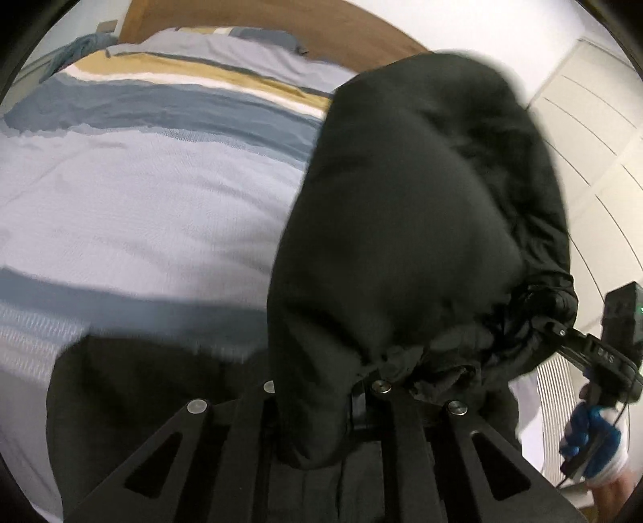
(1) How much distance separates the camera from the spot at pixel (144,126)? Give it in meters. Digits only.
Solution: 0.316
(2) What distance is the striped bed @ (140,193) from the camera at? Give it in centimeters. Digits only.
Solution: 25.1
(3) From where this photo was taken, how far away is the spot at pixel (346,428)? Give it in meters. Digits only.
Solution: 0.074
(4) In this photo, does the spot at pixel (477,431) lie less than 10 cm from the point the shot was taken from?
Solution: yes
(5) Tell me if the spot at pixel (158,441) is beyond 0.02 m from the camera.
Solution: yes
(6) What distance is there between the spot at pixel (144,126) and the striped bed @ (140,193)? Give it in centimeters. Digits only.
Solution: 21.3
